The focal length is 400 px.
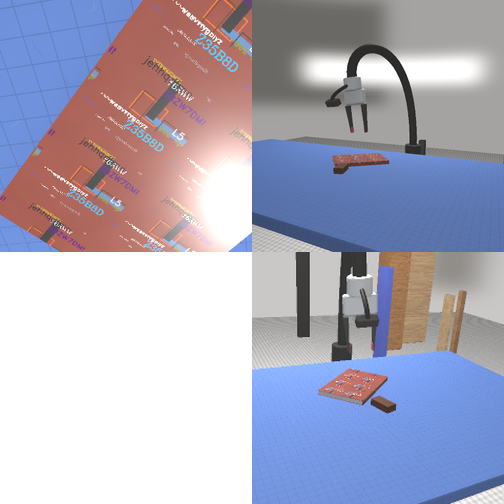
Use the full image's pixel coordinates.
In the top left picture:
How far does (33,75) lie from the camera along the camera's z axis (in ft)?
0.848

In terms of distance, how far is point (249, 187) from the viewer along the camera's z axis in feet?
0.817

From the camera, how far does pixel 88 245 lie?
0.290 metres

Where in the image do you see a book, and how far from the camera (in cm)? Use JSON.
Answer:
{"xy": [186, 134], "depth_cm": 24.1}

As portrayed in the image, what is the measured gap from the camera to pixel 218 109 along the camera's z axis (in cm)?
23.1

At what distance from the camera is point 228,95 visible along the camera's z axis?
0.227 meters

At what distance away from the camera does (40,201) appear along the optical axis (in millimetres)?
279

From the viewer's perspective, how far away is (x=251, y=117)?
0.755 ft
